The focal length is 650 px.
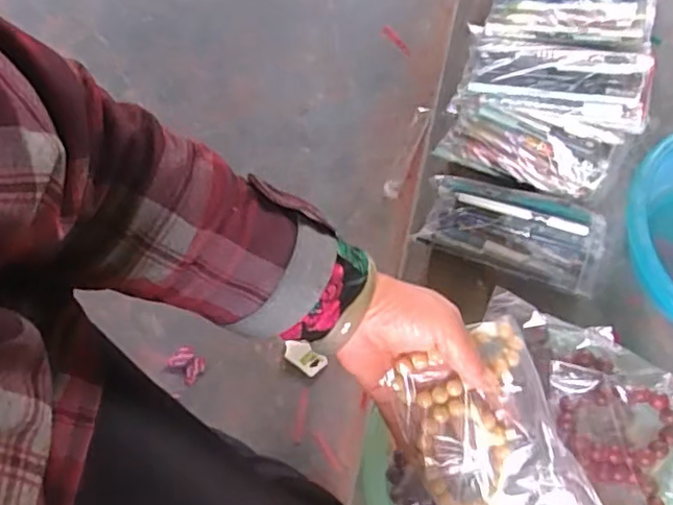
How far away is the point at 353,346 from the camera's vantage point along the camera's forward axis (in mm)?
432

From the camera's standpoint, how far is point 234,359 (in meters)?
0.780

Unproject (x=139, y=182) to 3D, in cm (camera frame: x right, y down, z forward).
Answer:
(-10.6, -3.8, 33.6)

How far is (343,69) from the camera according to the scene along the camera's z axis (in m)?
0.928

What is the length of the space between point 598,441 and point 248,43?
0.668m

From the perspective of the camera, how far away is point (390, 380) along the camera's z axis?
449 mm

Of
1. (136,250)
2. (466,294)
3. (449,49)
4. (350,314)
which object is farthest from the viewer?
(449,49)

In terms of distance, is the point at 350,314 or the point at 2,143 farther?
the point at 350,314

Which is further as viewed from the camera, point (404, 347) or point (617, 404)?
point (617, 404)

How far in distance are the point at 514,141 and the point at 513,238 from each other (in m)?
0.096

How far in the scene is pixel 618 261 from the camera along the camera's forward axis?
66.9 cm

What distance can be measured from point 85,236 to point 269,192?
114 millimetres

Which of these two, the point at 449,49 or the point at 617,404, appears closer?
the point at 617,404

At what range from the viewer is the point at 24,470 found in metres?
0.214

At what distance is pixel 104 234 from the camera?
335 mm

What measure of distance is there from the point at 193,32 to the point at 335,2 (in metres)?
0.228

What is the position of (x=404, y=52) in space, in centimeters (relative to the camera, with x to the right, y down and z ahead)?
(9.3, -28.6, 93.2)

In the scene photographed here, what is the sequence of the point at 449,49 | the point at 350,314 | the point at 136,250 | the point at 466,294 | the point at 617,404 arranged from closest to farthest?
the point at 136,250, the point at 350,314, the point at 617,404, the point at 466,294, the point at 449,49

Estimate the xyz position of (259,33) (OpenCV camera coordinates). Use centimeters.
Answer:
(-11.2, -31.2, 91.1)

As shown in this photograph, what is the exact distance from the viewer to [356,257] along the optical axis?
42.3cm

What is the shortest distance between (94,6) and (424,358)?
0.727 metres

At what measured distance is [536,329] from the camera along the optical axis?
21.59 inches

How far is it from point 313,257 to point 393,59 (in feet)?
1.986
